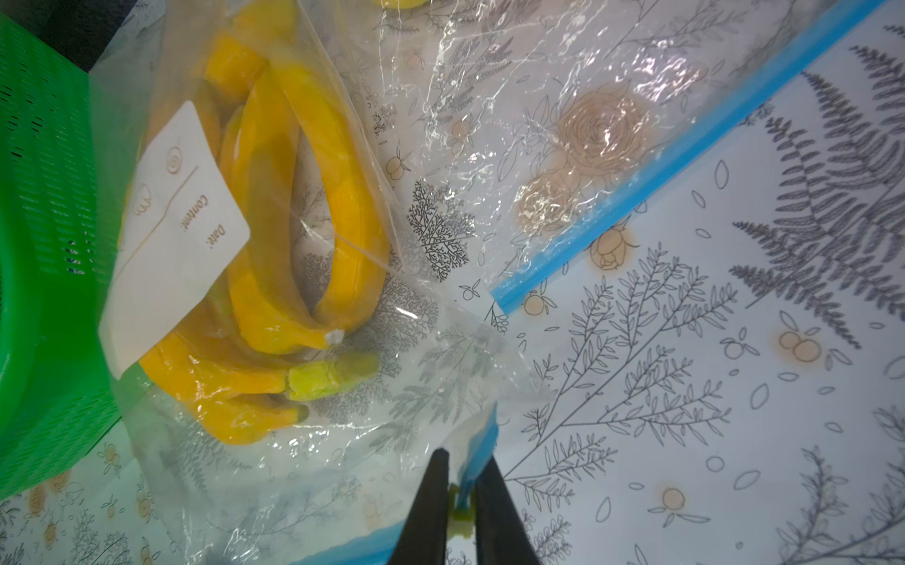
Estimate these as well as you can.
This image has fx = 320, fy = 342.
- Robot: what's my move to the blue strip seen at [818, 38] in my own frame, on all axes (inches)?
- 6.2 inches right, 4.6 inches up and 4.2 inches forward.
- What planar move lines the claw up with the white label seen at [184, 236], no forward motion (inches)?
- 5.5 inches left and 1.5 inches up.
- Is the gripper going to be short of the white label seen at [184, 236] even after moving 1 inch in the direction it points? Answer yes or no.
- Yes.
